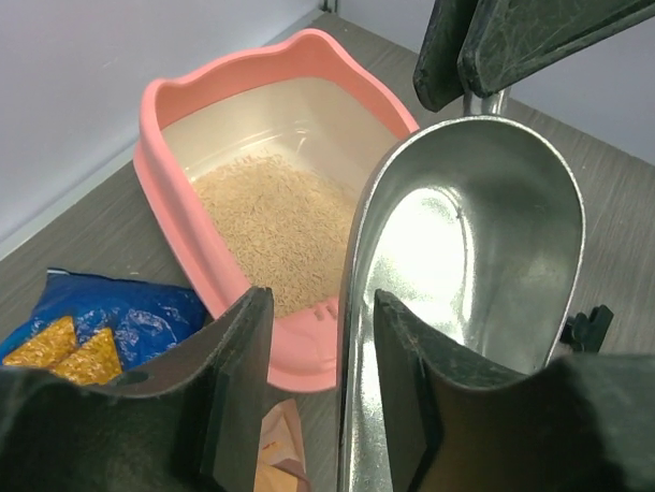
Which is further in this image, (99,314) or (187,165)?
(187,165)

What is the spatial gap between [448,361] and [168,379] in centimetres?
5.2

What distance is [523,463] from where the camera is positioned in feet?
0.145

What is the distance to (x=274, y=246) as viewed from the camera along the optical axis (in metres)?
0.494

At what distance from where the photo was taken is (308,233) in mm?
506

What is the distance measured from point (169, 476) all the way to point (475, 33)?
12.4 cm

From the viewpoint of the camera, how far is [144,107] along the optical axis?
1.288 feet

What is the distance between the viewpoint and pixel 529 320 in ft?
0.499

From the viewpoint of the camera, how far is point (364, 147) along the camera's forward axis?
0.550 metres

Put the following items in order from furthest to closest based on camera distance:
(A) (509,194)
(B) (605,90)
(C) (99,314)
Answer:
(B) (605,90) → (C) (99,314) → (A) (509,194)

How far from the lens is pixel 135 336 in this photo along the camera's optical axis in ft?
1.302

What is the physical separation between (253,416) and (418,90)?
0.112 m

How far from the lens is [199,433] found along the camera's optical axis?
0.067 m

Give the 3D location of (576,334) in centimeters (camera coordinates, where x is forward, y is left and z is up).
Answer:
(44.6, -26.7, -9.5)

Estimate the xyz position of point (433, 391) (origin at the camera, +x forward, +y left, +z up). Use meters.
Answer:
(0.067, -0.017, -0.023)

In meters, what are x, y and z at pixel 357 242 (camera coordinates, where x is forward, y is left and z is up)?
(0.128, -0.009, 0.001)

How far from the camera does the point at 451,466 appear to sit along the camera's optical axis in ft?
0.208

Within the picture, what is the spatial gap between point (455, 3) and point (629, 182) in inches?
23.40

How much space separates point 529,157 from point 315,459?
0.347 m

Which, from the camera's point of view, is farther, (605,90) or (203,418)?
(605,90)

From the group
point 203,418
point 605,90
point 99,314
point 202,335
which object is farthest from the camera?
point 605,90

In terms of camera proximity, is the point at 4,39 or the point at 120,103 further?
the point at 120,103

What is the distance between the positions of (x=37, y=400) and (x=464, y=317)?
15.3 cm
